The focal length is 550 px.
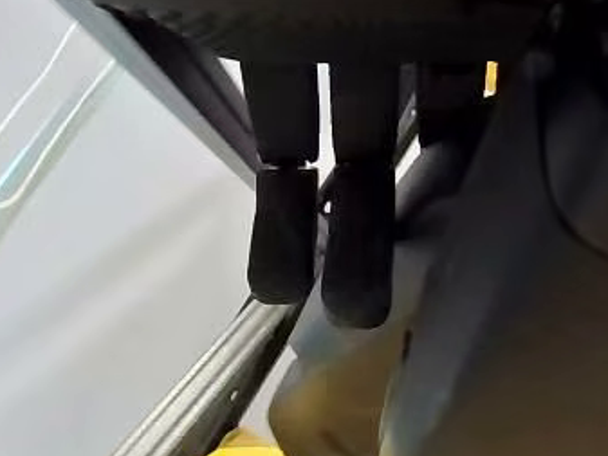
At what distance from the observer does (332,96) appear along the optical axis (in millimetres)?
110

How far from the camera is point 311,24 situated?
69mm

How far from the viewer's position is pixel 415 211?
0.120 metres

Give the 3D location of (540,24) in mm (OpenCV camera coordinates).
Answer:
(30, -26, 65)

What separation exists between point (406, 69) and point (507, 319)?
2.82 inches

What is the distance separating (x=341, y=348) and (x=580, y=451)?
6.3 cm

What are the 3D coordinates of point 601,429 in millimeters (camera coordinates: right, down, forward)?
(50, 34, 89)

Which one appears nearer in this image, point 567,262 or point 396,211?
point 567,262

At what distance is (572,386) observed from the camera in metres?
0.083

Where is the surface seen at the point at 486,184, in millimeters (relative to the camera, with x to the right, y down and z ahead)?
(27, -6, 79)

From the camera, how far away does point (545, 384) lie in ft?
0.277

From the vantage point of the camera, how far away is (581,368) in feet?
0.264

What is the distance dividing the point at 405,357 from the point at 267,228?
43mm

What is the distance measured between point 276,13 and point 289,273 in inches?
2.72

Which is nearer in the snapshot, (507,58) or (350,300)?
(507,58)

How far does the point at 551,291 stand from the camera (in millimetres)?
73

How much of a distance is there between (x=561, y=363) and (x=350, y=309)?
4.8 cm

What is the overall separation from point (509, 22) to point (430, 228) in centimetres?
5.9

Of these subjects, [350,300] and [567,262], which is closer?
[567,262]

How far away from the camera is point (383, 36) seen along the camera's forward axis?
7.0cm

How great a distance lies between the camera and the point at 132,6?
70 millimetres
